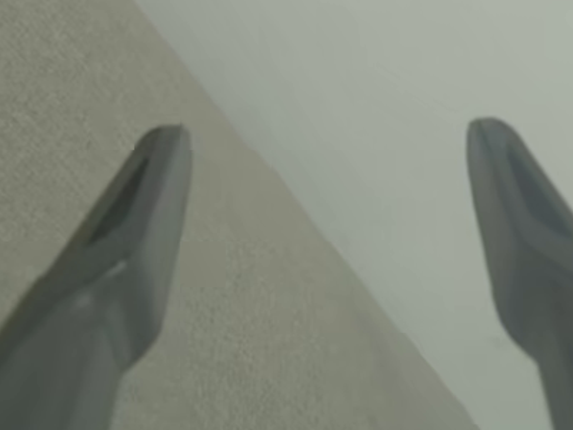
is the spot at column 23, row 39 closer than 20 in to the camera
Answer yes or no.
Yes.

From the camera's point of view, is the spot at column 267, row 210 more than 8.1 in away? Answer yes or no.
Yes.

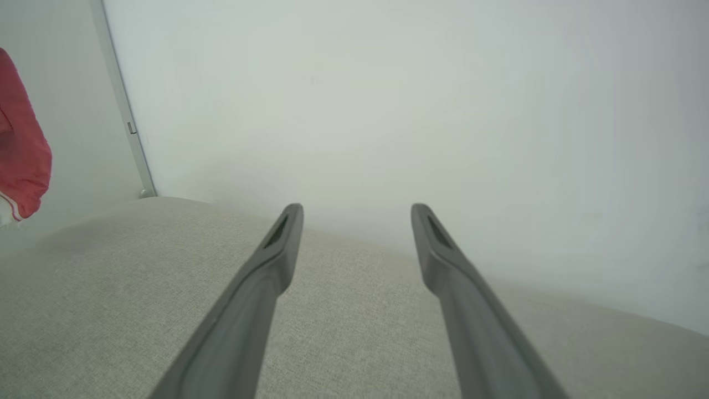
is the spot at column 283, row 373 closer than 7 in to the camera
Answer yes or no.
No.

From the camera's point of view, is the spot at column 456, row 187 more than 11 in away? Answer yes or no.
Yes.

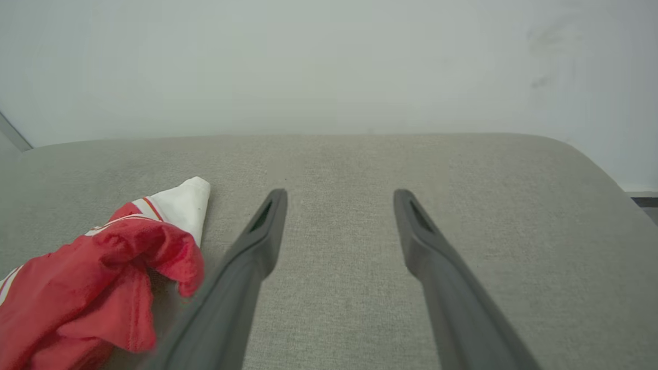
is the spot at column 54, row 66 closer than 20 in to the camera
Answer yes or no.
No.

From the camera's point of view, is the spot at column 376, row 121 more than 10 in away? Answer yes or no.
Yes.

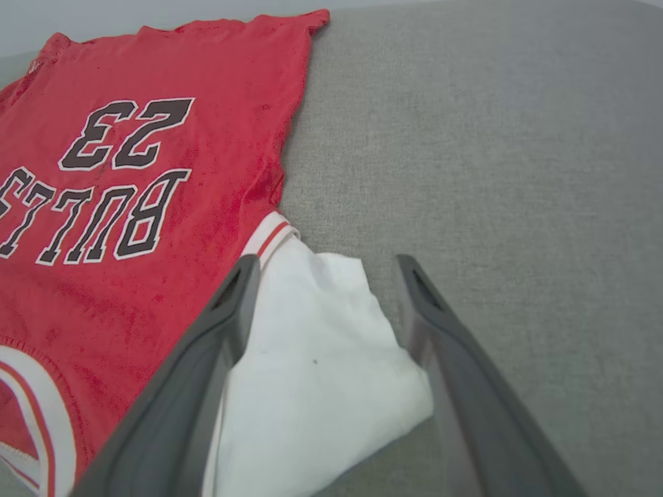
is the spot at column 396, row 370 closer than 3 in to the camera
Answer yes or no.
No.

From the camera's point of view, is the spot at column 12, row 364 more than 3 in away? Answer yes or no.
Yes.

